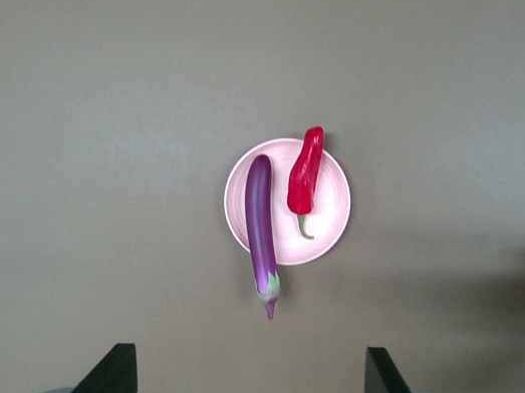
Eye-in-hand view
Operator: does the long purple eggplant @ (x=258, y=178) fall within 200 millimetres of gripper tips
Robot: no
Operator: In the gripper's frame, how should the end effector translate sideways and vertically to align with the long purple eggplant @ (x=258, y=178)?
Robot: left: 17 millimetres and up: 91 millimetres
